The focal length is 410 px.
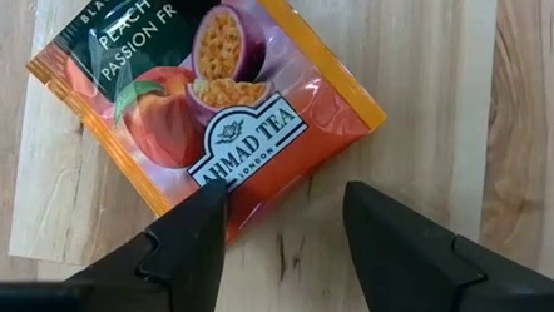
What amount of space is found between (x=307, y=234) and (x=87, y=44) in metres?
0.07

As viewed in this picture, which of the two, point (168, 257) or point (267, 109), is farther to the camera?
point (267, 109)

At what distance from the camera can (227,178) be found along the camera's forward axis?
0.10 meters

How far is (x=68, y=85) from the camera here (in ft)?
0.33

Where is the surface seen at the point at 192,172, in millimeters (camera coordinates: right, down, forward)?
(-21, 4, 98)

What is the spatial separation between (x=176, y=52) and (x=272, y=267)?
0.06 meters

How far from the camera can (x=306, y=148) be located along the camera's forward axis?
0.10m

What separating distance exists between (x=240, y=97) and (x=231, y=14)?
0.066 ft

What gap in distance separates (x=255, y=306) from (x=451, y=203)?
53mm

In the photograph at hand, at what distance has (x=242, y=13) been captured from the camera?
0.10 m

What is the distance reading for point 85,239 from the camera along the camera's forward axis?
10.6cm

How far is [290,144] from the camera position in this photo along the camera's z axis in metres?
0.10

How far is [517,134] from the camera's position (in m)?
0.09

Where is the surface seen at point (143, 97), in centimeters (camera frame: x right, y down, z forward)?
(-3.3, -1.5, 9.8)

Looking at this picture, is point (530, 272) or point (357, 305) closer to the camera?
point (530, 272)

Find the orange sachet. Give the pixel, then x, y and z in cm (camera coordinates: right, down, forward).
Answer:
[212, 80], at (-1.6, -1.8, 9.7)

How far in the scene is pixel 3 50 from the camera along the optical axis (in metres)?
0.11
